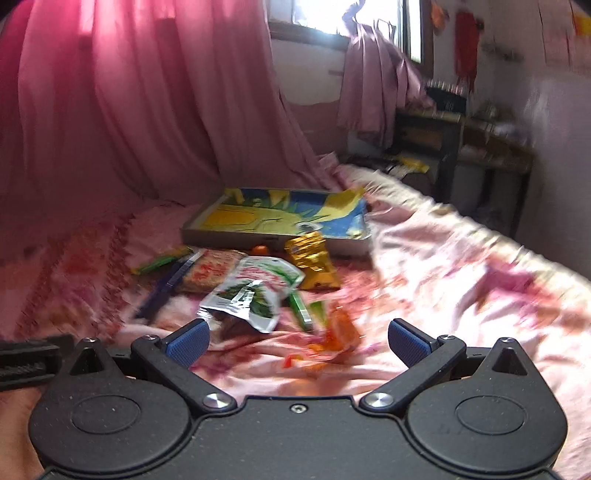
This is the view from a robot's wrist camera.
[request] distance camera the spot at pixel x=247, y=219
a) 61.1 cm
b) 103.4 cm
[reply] a
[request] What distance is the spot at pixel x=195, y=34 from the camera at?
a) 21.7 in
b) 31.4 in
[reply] a
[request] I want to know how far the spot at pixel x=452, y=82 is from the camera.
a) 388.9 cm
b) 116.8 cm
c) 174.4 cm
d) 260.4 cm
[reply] b
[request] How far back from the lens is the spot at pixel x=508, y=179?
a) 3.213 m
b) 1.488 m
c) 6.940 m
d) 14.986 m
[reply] b
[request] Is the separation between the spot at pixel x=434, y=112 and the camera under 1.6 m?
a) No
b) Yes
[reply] b
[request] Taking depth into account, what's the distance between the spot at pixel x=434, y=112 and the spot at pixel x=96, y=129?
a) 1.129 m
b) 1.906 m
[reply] a
